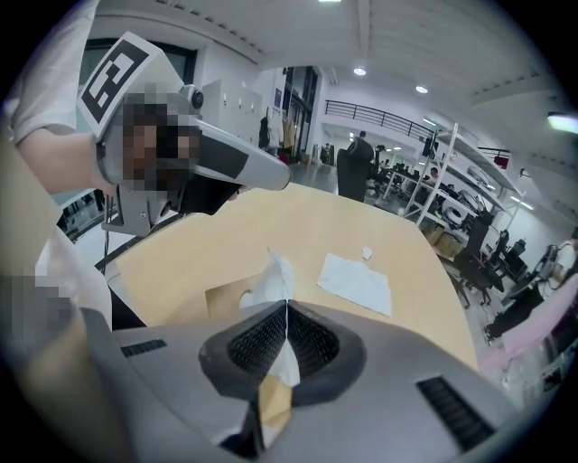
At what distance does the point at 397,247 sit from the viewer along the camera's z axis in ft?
1.429

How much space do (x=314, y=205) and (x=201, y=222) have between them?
0.487 meters

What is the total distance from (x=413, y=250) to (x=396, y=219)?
31.7cm

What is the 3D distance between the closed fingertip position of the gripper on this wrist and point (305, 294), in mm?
172

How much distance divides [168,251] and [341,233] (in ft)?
1.765

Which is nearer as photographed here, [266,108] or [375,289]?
[375,289]

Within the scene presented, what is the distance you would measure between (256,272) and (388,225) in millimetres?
649

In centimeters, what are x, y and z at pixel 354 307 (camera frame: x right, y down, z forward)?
(13.3, 14.6, 23.9)

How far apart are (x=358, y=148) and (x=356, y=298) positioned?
0.993m

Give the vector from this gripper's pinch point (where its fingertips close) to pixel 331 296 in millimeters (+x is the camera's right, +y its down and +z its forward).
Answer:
(97, 73, 154)

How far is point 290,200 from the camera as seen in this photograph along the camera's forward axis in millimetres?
661

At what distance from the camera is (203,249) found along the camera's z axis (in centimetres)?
32.8

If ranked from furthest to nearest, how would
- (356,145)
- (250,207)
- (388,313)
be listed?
(356,145) > (250,207) > (388,313)

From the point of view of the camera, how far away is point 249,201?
598 millimetres

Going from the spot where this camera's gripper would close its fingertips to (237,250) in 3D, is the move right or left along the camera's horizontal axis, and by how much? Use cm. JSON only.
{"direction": "left", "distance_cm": 12.6}

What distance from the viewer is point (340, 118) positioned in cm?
442.2

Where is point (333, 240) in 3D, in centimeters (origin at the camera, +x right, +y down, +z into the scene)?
(14.4, 2.0, 42.0)

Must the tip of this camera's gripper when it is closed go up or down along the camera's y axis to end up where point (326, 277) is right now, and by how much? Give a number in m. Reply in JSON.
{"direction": "down", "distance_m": 0.044}

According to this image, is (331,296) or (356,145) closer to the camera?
(331,296)

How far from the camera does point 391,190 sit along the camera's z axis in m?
3.774

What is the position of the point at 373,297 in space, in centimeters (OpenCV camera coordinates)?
(19.0, 13.9, 26.1)

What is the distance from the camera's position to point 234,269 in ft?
0.959

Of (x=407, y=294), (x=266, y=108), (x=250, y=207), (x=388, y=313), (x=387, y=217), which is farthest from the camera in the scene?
(x=266, y=108)

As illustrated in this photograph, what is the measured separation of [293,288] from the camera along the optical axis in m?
0.269

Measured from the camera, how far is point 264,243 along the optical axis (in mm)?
376

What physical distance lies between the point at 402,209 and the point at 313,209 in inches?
136.77
